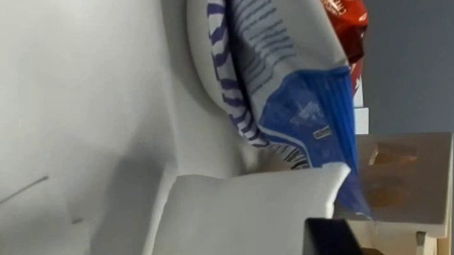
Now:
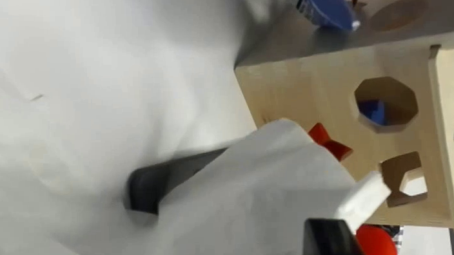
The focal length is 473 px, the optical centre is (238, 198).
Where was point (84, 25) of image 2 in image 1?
[110, 185]
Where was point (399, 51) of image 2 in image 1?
[388, 231]
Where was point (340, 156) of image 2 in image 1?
out of view
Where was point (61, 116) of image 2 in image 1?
out of view
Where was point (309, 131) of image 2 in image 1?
out of view
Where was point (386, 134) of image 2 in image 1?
out of view
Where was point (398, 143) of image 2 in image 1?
out of view
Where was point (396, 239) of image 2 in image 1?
out of view
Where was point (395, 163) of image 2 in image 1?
out of view
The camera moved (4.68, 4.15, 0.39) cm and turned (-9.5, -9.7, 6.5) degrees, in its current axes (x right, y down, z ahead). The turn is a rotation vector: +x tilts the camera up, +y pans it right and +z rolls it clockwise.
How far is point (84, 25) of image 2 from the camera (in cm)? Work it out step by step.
Match in image 1: (110, 185)
Lens distortion: small
Without the rotation = (110, 185) rotated by (9.5, 9.7, -6.5) degrees = (187, 117)
Disparity in x = 187 - 84 = 103 px
Pixels from centre = 187 - 238 = -51 px
Depth = (focal length * move right - pixels from centre * move ahead) / disparity = (473 * 4.68 - (-51) * 0.39) / 103 = (2213.64 - (-19.89)) / 103 = 2233.53 / 103 = 21.7 cm
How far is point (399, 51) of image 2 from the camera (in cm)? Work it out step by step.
Match in image 1: (388, 231)
Lens distortion: small
Without the rotation = (388, 231) rotated by (9.5, 9.7, -6.5) degrees = (482, 128)
Disparity in x = 482 - 399 = 83 px
Pixels from centre = 482 - 238 = 244 px
Depth = (focal length * move right - pixels from centre * move ahead) / disparity = (473 * 4.68 - 244 * 0.39) / 83 = (2213.64 - 95.16) / 83 = 2118.48 / 83 = 25.5 cm
